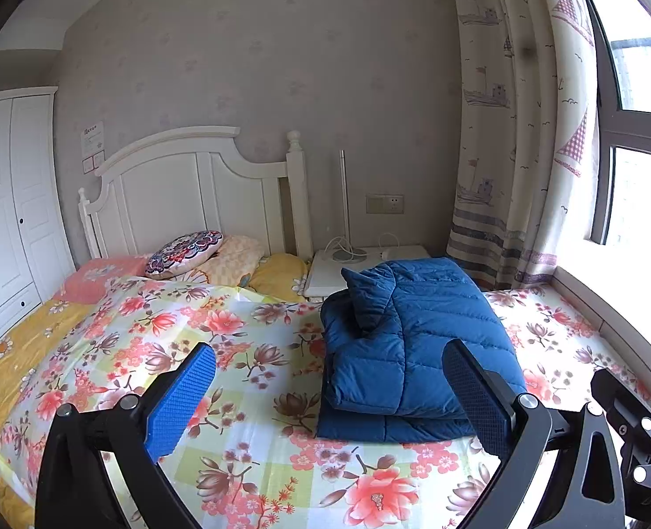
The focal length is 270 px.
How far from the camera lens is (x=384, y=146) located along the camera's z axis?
43.93 inches

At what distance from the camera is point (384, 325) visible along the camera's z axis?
0.31m

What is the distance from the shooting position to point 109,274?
1.07m

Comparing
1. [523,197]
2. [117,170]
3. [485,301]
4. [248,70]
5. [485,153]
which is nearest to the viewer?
[485,301]

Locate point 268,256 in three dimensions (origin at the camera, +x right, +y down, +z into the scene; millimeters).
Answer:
(-275, -41, 1298)

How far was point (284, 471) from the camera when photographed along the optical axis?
24.0 centimetres

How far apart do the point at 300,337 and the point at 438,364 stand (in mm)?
287

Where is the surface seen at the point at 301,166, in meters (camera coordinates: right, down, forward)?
(-0.106, -0.426, 1.126)

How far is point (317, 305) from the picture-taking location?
0.59 metres

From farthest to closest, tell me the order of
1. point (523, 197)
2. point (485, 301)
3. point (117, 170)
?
point (117, 170) > point (523, 197) > point (485, 301)

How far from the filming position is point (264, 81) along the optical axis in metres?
1.02

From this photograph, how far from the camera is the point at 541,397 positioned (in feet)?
0.90

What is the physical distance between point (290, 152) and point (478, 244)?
0.86m

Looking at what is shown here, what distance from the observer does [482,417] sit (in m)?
0.07

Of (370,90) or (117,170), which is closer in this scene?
(370,90)

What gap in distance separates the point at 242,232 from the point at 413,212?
0.83m

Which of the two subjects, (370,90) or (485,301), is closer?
(485,301)

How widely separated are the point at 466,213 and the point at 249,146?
979 mm

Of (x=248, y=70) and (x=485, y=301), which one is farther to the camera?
(x=248, y=70)

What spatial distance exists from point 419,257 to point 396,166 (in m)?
0.43

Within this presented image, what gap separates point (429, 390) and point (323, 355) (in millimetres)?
228

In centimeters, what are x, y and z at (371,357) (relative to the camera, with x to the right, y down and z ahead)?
(4.7, 9.5, 26.2)

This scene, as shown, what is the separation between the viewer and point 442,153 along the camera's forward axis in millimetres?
1102
